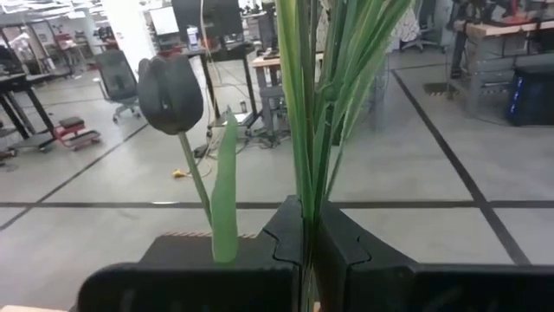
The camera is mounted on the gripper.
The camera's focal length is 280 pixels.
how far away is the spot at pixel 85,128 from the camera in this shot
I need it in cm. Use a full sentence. The camera is separated from the spot at pixel 85,128 by 401 centimeters.
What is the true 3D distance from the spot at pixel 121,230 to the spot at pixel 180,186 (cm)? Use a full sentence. Taking depth into account, the spot at pixel 121,230 and the spot at pixel 180,186 are 58 centimeters apart.
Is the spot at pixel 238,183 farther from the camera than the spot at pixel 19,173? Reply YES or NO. NO.
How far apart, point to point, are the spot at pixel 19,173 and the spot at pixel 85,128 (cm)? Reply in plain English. Straight-line distance, the spot at pixel 19,173 to the spot at pixel 85,128: 102 centimeters.
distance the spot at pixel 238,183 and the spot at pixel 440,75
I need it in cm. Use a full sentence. The Euclidean distance from the spot at pixel 238,183 to the spot at pixel 440,75 measures 349 centimeters.
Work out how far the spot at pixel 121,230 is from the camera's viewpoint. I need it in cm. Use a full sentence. The distance from the camera to the spot at pixel 121,230 is 212 centimeters.
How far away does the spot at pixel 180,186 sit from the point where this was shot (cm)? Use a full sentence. The image puts the spot at pixel 180,186 at a depth of 252 centimeters.
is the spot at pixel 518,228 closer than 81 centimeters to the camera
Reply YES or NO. NO.
